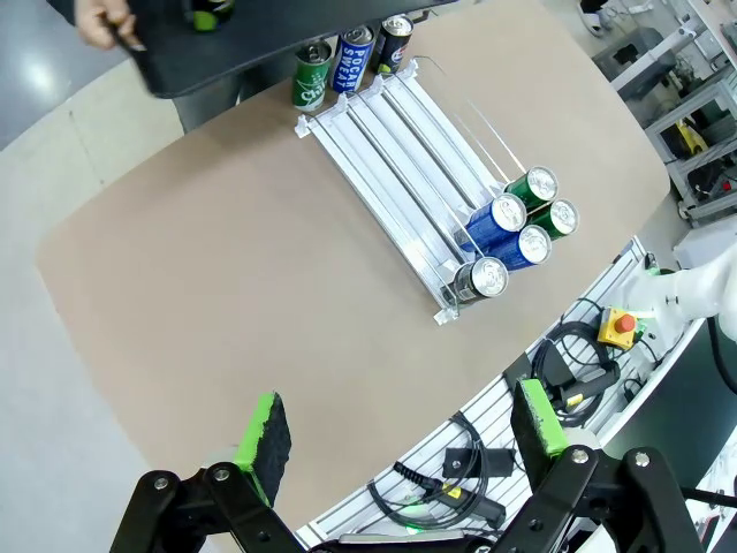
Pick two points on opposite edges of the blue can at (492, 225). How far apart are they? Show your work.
Physical size ≈ 5.0 cm
Endpoints: (481, 208), (501, 239)
Size in the image = √((501 − 481)² + (239 − 208)²) = 37 px
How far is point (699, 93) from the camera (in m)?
1.395
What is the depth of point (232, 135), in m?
0.602
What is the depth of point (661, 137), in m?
1.801
